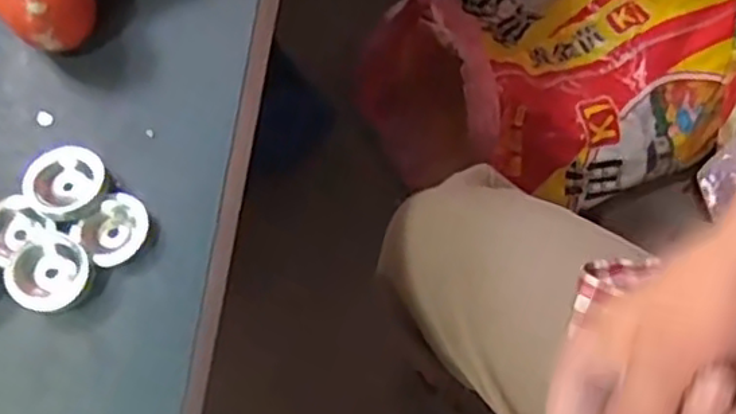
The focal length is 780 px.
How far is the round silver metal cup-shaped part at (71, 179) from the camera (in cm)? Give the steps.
Endpoints: (36, 211), (94, 152)
Real size ≈ 3.8 cm
Size in pixels = √((94 - 36)² + (211 - 152)²) = 83 px
Depth = focal length · real size / size in pixels = 780 · 3.8 / 83 = 35.7 cm
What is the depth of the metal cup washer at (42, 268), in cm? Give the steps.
Endpoints: (3, 272), (93, 272)
Real size ≈ 4.0 cm
Size in pixels = 93 - 3 = 90 px
Depth = focal length · real size / size in pixels = 780 · 4.0 / 90 = 34.7 cm
